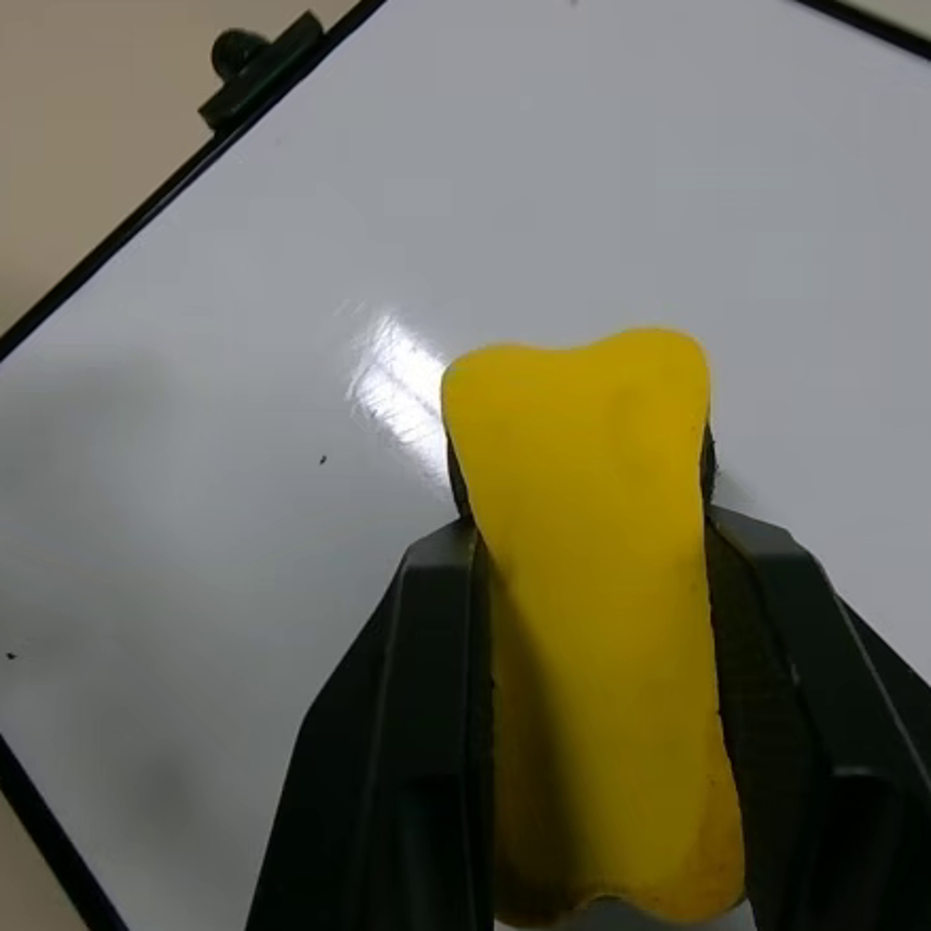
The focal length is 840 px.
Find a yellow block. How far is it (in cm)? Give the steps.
Location: (599, 596)
Opposite edges: (572, 349), (613, 897)
Span in pixels = sqrt((613 - 572)**2 + (897 - 349)**2) = 550 px
True span ~ 6.2 cm
Depth = focal length * true span / span in pixels = 840 * 6.2 / 550 = 9.5 cm
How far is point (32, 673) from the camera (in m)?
0.124
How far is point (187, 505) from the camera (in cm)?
13.0
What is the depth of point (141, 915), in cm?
10.8
